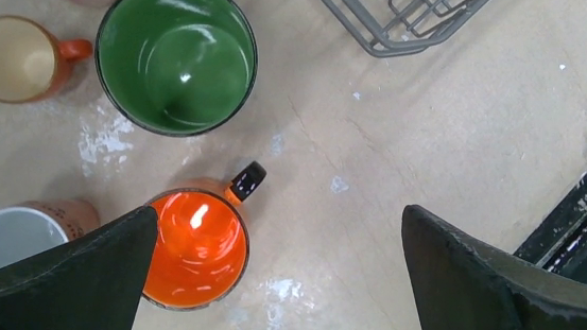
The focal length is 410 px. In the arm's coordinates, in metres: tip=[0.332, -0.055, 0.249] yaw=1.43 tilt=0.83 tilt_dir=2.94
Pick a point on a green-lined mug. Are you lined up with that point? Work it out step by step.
Green-lined mug: pixel (176, 55)
Spot straight below the gripper: (272, 173)
Gap right in the picture ~ -0.083 m
Gap up in the picture ~ 0.104 m
Picture right, in the arm's axes = (cos(yaw), sin(yaw)) = (cos(1.43), sin(1.43)) = (0.140, 0.990)
Picture up, in the arm's axes = (-sin(yaw), cos(yaw)) = (-0.990, 0.140)
Move = gap right * picture right + gap up * picture up = -0.083 * (0.140, 0.990) + 0.104 * (-0.990, 0.140) = (-0.115, -0.068) m
Goal = tip + move = (0.332, -0.055) + (-0.115, -0.068) = (0.217, -0.123) m
Distance to move = sqrt((-0.115)**2 + (-0.068)**2) = 0.134 m
Lined up (within 0.02 m)? 0.134 >= 0.02, so no
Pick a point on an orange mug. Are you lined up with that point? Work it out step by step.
Orange mug: pixel (194, 247)
Spot straight below the gripper: (272, 173)
Gap right in the picture ~ -0.070 m
Gap up in the picture ~ -0.068 m
Picture right, in the arm's axes = (cos(yaw), sin(yaw)) = (cos(1.43), sin(1.43)) = (0.140, 0.990)
Picture up, in the arm's axes = (-sin(yaw), cos(yaw)) = (-0.990, 0.140)
Move = gap right * picture right + gap up * picture up = -0.070 * (0.140, 0.990) + (-0.068) * (-0.990, 0.140) = (0.058, -0.079) m
Goal = tip + move = (0.332, -0.055) + (0.058, -0.079) = (0.390, -0.134) m
Distance to move = sqrt(0.058**2 + (-0.079)**2) = 0.098 m
Lined up (within 0.02 m)? 0.098 >= 0.02, so no
